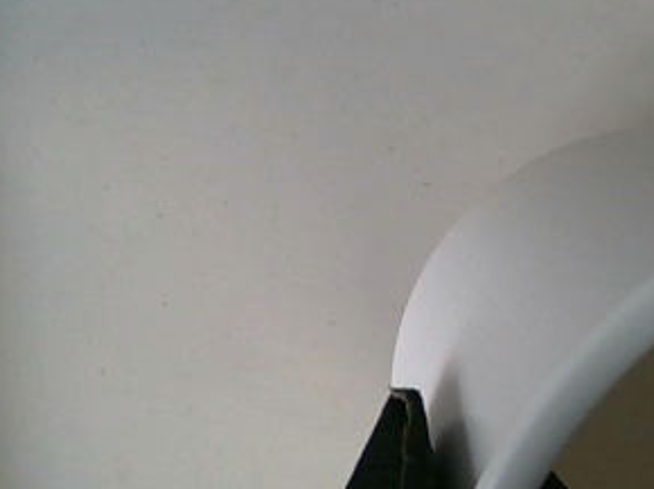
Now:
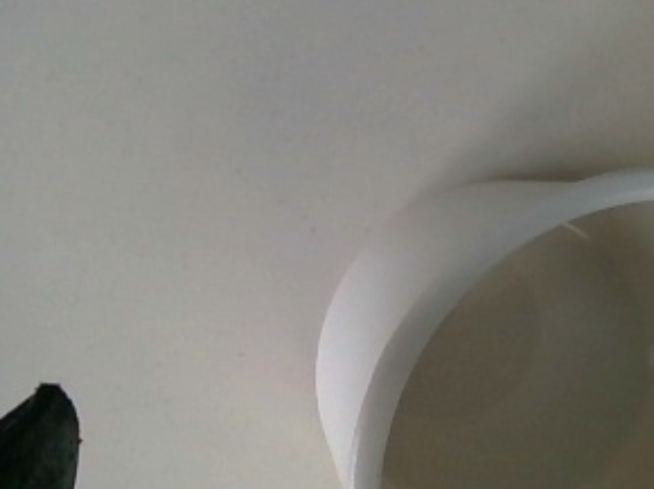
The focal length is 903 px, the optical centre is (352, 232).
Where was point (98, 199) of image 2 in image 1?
[178, 133]
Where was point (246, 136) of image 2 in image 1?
[355, 69]
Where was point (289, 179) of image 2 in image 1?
[401, 122]
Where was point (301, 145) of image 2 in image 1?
[417, 83]
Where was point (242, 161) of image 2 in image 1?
[348, 98]
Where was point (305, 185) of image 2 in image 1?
[419, 131]
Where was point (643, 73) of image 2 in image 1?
out of view
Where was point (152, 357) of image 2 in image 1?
[231, 318]
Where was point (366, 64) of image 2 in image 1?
out of view
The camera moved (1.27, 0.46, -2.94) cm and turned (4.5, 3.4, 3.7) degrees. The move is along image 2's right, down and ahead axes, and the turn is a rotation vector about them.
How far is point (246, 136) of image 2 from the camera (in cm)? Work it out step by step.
Same point in image 1: (355, 69)
Lens distortion: small
With the camera's turn undone = (355, 69) rotated by (-4.5, -3.4, -3.7) degrees = (293, 143)
Parallax in x = 293 - 246 = 47 px
Pixels from centre = 293 - 352 = -59 px
Depth = (focal length * move right - pixels from centre * move ahead) / parallax = (903 * 1.27 - (-59) * (-2.94)) / 47 = (1146.81 - 173.46) / 47 = 973.35 / 47 = 20.7 cm
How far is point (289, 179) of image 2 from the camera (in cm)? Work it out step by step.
Same point in image 1: (401, 122)
Lens distortion: small
With the camera's turn undone = (401, 122) rotated by (-4.5, -3.4, -3.7) degrees = (342, 192)
Parallax in x = 342 - 289 = 53 px
Pixels from centre = 342 - 352 = -10 px
Depth = (focal length * move right - pixels from centre * move ahead) / parallax = (903 * 1.27 - (-10) * (-2.94)) / 53 = (1146.81 - 29.4) / 53 = 1117.41 / 53 = 21.1 cm
